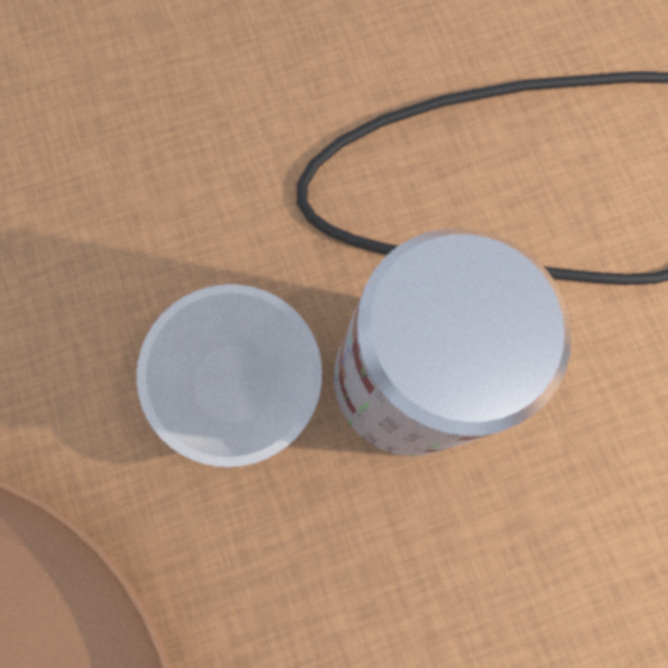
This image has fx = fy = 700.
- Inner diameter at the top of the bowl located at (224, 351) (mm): 75
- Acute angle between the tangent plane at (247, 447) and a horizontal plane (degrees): 61
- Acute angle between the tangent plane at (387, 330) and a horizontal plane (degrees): 0
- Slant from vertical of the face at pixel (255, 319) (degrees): 33
